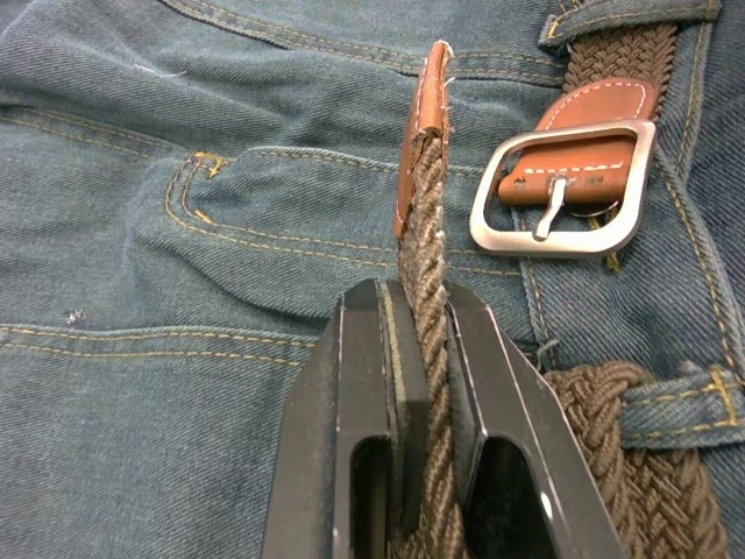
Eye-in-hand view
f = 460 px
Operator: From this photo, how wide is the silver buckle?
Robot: roughly 1.4 inches
